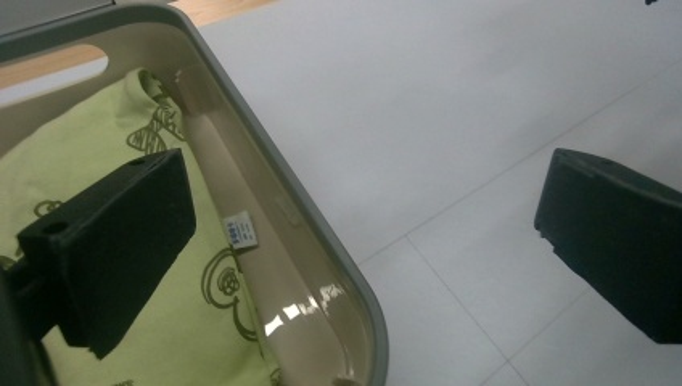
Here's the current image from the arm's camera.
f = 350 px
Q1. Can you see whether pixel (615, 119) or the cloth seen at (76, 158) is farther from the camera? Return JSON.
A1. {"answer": "pixel (615, 119)"}

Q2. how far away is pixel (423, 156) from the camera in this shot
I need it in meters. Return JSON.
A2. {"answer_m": 0.268}

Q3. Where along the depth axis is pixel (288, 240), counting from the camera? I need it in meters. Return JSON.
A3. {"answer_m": 0.213}

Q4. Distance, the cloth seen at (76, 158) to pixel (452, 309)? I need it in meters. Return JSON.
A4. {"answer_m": 0.241}

